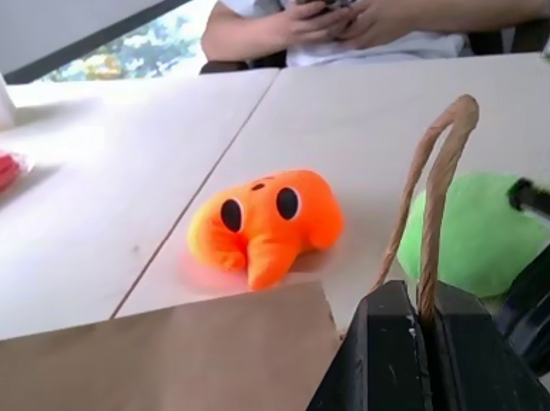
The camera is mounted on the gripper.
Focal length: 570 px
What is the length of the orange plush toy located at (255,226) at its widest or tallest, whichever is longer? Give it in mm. 89 millimeters
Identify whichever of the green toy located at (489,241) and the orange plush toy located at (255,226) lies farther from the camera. The orange plush toy
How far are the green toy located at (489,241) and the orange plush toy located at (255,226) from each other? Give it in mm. 136 millimeters
